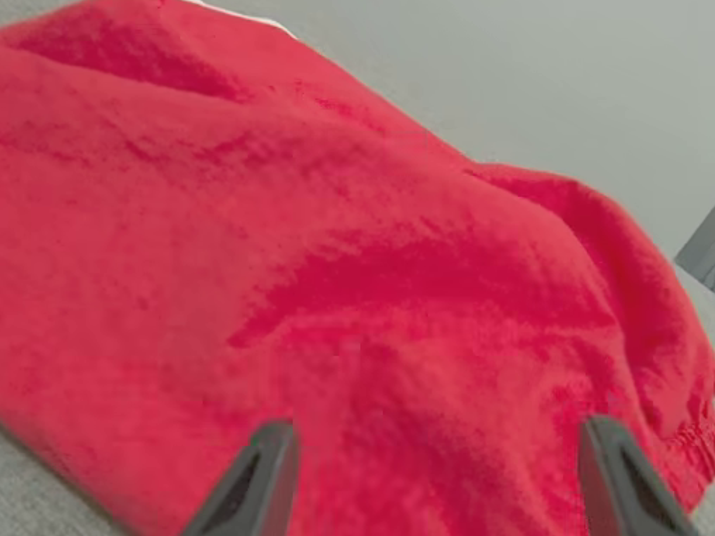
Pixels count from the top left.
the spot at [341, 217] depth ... 0.194m.
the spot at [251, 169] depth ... 0.202m.
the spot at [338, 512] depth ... 0.156m.
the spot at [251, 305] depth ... 0.183m.
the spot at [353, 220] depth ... 0.193m.
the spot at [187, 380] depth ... 0.174m.
